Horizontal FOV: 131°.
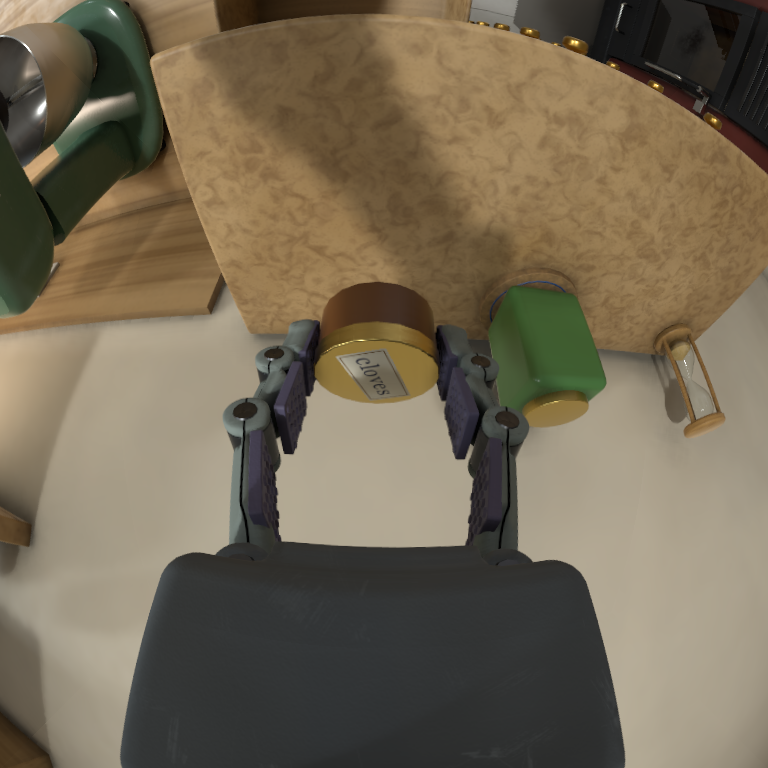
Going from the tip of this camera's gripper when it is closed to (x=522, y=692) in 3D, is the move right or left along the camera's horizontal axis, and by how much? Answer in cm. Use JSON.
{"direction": "right", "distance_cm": 2.2}

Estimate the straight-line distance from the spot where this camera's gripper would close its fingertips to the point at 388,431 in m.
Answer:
0.17

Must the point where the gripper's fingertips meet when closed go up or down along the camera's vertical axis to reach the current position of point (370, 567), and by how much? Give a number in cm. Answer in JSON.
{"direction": "down", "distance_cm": 3.9}

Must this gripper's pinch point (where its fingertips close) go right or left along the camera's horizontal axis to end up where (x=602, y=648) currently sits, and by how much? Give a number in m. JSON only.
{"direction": "right", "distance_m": 0.038}

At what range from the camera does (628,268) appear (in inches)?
9.07

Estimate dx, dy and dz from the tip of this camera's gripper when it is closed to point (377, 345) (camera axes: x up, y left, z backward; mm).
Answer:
(5, -1, 19)

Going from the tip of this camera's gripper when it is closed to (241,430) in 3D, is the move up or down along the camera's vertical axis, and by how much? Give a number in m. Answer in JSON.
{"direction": "down", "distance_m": 0.022}

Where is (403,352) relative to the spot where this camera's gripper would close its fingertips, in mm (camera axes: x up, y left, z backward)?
(3, -10, 15)

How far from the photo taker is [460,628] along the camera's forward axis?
0.04 metres

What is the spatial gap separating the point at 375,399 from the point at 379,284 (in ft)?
0.18

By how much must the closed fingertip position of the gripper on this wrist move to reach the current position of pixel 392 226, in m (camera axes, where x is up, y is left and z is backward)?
(0.102, -0.009, -0.079)

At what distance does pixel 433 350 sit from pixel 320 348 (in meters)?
0.04

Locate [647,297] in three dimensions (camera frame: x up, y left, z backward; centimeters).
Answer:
(8.7, -26.4, -25.8)

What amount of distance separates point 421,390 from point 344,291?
0.06 meters

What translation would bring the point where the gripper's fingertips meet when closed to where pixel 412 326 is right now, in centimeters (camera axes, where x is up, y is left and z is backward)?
(1.3, -1.4, 1.3)

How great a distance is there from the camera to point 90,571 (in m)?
0.21

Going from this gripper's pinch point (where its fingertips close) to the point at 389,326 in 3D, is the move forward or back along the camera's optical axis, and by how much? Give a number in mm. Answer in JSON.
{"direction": "back", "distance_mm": 18}

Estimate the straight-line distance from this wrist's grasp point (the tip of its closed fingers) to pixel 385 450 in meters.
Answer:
0.17

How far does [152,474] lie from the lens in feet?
0.88

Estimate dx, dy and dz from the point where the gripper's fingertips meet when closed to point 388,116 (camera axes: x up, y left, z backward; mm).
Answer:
(141, -5, -7)
